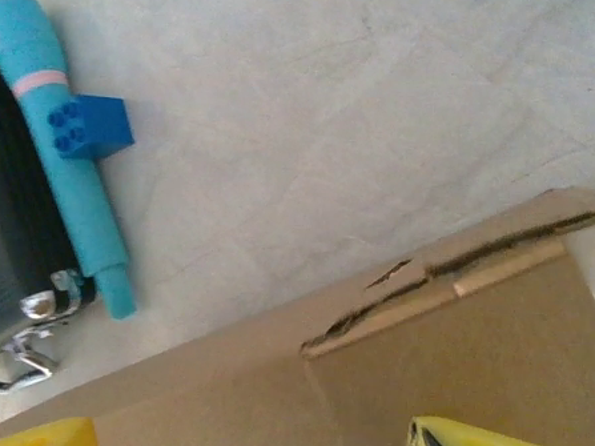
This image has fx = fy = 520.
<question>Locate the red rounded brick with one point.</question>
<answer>not found</answer>
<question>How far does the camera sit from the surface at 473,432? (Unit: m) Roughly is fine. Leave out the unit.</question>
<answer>0.09</answer>
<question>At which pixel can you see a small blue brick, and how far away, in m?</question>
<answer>92,127, 0.32 m</answer>
